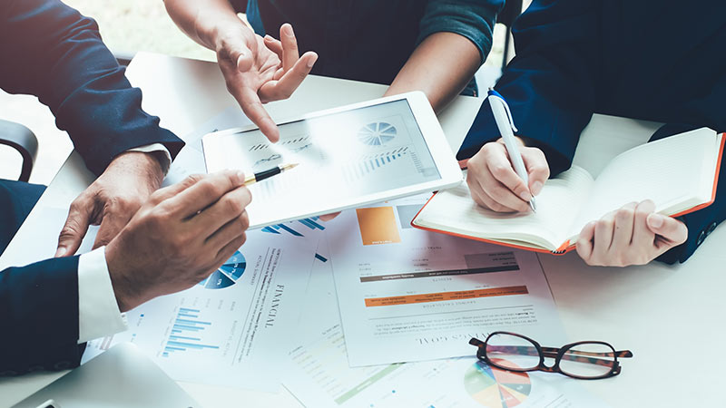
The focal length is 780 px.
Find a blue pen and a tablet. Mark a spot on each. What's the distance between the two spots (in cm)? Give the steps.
Blue pen: at (508, 135), depth ~ 73.0 cm
Tablet: at (340, 159), depth ~ 75.0 cm
Gap in the image plane ~ 15.9 cm
Depth gap = 75.0 - 73.0 = 2.0 cm
Straight-line distance = sqrt(gap in the image plane**2 + depth gap**2) = sqrt(15.9**2 + 2.0**2) = 16.0 cm
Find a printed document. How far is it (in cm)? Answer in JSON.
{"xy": [427, 288], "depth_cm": 71.2}
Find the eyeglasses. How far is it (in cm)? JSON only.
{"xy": [536, 354], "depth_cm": 66.1}
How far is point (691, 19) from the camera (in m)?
0.804
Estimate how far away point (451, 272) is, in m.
0.728
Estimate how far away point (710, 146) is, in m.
0.701
